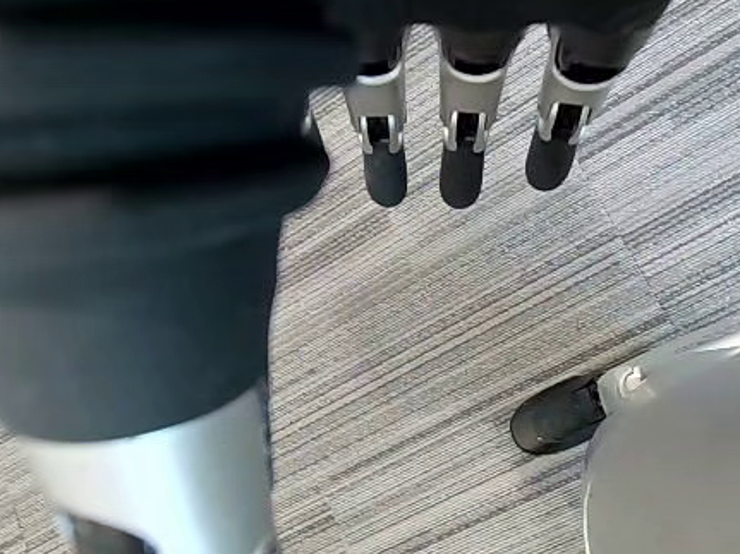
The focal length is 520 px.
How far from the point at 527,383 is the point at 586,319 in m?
0.091

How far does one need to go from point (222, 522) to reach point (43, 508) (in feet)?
2.694

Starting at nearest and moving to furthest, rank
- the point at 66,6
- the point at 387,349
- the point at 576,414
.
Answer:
1. the point at 66,6
2. the point at 576,414
3. the point at 387,349

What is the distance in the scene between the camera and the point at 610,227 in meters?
0.534

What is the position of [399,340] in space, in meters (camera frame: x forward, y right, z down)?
(0.590, 0.034, 0.073)

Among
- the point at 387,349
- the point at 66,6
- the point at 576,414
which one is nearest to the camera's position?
the point at 66,6

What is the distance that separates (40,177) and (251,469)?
44 mm

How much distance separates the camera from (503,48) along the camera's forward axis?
0.432ft

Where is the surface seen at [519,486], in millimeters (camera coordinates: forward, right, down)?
(513, 156, 220)

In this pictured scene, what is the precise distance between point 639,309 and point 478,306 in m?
0.168

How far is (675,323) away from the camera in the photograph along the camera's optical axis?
1.622 feet

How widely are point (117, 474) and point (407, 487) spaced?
1.769 ft

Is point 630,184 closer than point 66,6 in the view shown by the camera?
No

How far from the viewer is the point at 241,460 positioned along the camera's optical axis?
7.1 centimetres

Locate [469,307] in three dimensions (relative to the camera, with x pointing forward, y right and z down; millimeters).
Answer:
(569, 111, 35)

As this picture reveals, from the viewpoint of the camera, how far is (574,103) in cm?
14.0

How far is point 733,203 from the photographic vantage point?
0.498 meters

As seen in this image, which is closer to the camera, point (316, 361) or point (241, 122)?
point (241, 122)

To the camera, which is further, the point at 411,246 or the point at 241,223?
the point at 411,246

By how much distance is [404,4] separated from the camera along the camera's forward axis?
0.073 meters

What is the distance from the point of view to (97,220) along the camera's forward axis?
0.053 m

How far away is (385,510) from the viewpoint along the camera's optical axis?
1.831ft

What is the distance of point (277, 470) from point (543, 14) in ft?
2.020
